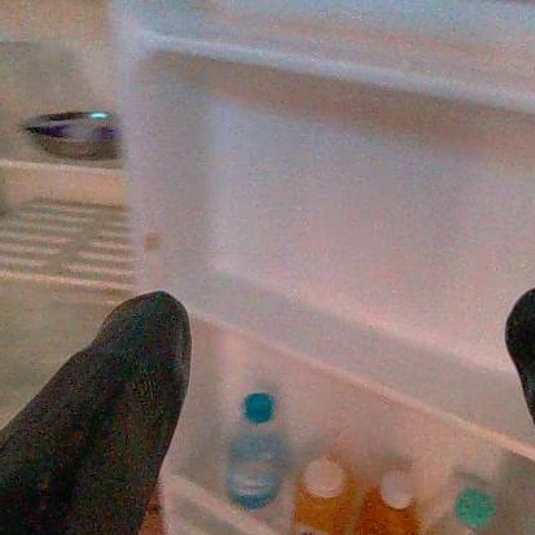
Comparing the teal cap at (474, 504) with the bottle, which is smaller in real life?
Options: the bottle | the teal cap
the teal cap
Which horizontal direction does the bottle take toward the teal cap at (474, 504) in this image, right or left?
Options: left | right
right
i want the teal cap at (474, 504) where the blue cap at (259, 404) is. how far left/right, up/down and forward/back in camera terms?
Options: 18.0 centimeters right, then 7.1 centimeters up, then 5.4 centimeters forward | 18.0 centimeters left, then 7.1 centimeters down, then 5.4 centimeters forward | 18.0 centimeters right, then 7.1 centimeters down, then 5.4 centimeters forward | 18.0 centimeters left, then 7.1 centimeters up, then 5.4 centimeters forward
18.0 centimeters left, then 7.1 centimeters up, then 5.4 centimeters forward
